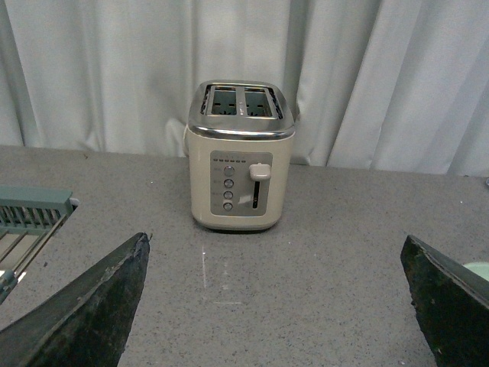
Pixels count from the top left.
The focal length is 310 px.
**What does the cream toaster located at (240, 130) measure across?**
approx. 14.5 cm

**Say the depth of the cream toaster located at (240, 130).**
approx. 39.8 cm

